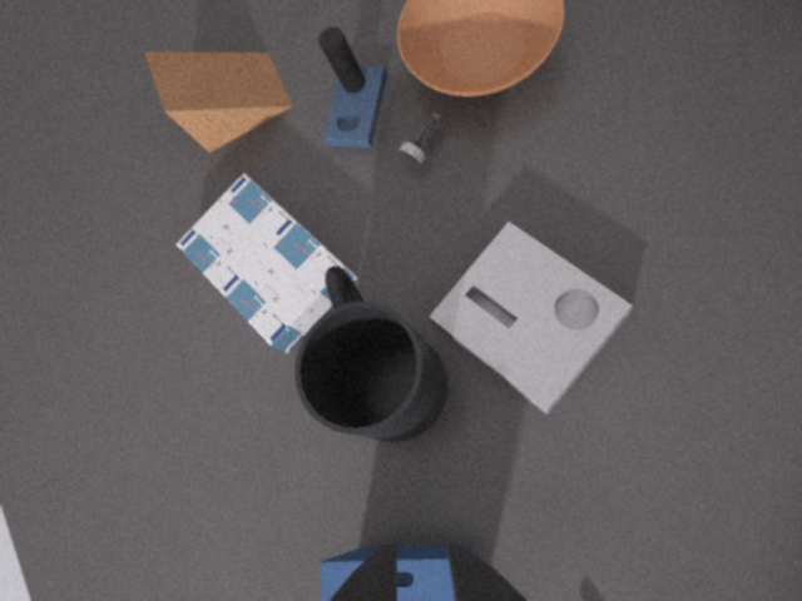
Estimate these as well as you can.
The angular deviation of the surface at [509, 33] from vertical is 90 degrees.
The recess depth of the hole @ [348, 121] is 5 millimetres.
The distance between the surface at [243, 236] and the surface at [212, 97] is 111 millimetres.
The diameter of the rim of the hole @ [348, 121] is 17 millimetres.
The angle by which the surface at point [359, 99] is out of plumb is 89 degrees.
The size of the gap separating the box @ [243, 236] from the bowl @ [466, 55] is 125 millimetres.
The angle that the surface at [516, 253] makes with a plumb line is 90 degrees.
